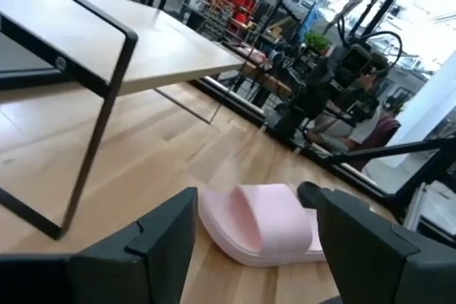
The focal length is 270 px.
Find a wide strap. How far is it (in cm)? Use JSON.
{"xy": [277, 210], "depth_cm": 32.9}
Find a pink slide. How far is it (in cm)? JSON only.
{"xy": [260, 225], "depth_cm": 30.8}
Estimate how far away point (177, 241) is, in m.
0.081
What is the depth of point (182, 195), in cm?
9.8
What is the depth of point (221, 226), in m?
0.303
